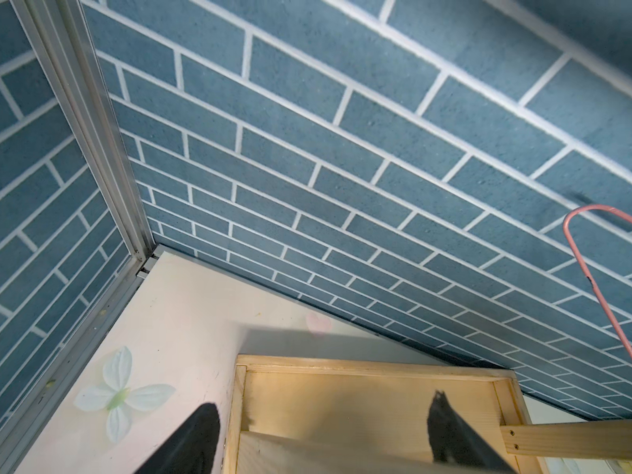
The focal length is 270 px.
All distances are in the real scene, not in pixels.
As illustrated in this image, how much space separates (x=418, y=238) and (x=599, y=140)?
0.175 m

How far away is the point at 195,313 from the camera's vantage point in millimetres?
459

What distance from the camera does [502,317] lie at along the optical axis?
414 mm

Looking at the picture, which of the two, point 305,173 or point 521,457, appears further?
point 521,457

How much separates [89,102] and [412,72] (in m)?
0.335

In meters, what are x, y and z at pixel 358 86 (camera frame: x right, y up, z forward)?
(0.036, 0.119, 0.234)

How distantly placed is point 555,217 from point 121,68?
0.460 metres

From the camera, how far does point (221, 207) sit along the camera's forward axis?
394mm

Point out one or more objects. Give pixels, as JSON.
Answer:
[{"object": "pink hanger", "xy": [591, 283]}]

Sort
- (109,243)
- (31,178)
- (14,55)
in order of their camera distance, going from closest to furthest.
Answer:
(14,55)
(31,178)
(109,243)

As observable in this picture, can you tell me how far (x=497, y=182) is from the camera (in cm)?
25.8

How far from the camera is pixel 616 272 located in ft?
0.968

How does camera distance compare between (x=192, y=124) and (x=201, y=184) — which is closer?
(x=192, y=124)

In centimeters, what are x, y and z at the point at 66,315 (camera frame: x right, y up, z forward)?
(-37.4, -11.0, 39.9)

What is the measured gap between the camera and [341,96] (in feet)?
0.797

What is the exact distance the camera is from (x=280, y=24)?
0.713 feet

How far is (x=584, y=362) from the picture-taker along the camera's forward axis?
444mm

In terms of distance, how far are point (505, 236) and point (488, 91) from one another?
0.535 ft
